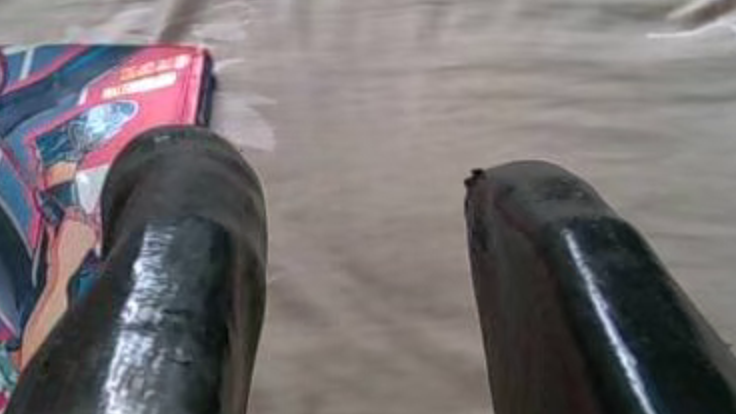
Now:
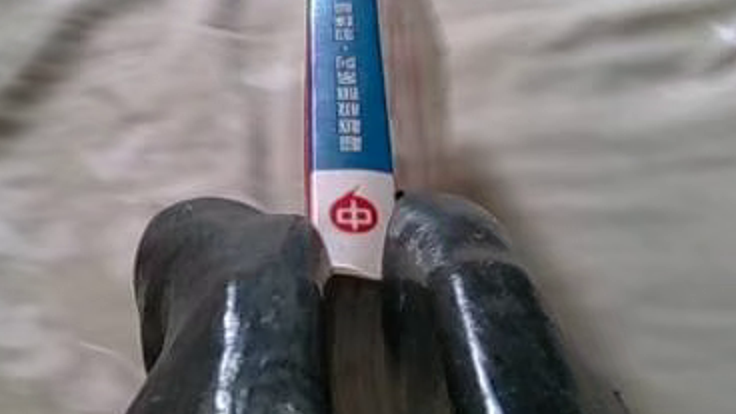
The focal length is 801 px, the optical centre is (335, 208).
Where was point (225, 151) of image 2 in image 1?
[224, 40]
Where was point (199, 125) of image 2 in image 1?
[199, 11]
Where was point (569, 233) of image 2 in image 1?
[575, 146]
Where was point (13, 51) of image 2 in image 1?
out of view
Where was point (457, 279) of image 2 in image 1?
on the gripper
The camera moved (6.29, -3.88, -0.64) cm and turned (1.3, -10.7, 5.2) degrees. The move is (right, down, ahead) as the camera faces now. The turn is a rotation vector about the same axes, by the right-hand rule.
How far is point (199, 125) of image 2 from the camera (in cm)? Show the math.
In image 1: (199, 11)
Lens distortion: small
Without the rotation = (199, 11) rotated by (-1.3, 10.7, -5.2) degrees = (334, 39)
Disparity in x = 334 - 199 = 135 px
Pixels from centre = 334 - 335 = -1 px
Depth = (focal length * move right - pixels from centre * move ahead) / disparity = (801 * 6.29 - (-1) * (-0.64)) / 135 = (5038.29 - 0.64) / 135 = 5037.65 / 135 = 37.3 cm
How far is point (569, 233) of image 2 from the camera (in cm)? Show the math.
In image 1: (575, 146)
Lens distortion: small
Without the rotation = (575, 146) rotated by (-1.3, 10.7, -5.2) degrees = (742, 130)
Disparity in x = 742 - 569 = 173 px
Pixels from centre = 742 - 335 = 407 px
Depth = (focal length * move right - pixels from centre * move ahead) / disparity = (801 * 6.29 - 407 * (-0.64)) / 173 = (5038.29 - (-260.48)) / 173 = 5298.77 / 173 = 30.6 cm
